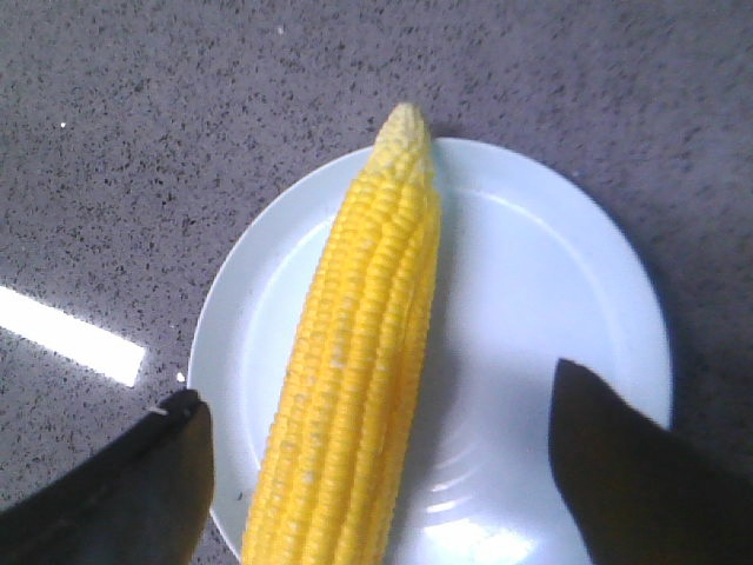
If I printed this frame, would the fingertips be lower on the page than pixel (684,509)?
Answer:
no
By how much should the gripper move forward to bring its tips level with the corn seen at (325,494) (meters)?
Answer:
0.05 m
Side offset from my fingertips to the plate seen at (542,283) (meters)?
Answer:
right 0.06 m
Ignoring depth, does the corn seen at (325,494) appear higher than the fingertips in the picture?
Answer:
no
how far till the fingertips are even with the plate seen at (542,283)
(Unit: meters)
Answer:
0.10 m
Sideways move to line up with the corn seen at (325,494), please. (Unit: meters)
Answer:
left 0.02 m
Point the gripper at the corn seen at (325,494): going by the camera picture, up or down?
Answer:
down
